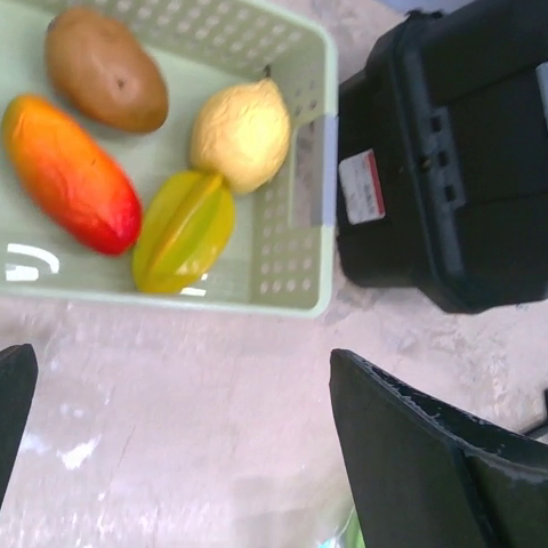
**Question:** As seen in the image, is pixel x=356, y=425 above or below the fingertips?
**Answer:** below

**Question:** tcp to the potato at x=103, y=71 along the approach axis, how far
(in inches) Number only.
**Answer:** 8.4

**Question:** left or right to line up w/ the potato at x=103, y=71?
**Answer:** left

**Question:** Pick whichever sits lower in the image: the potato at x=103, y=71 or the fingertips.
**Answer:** the fingertips

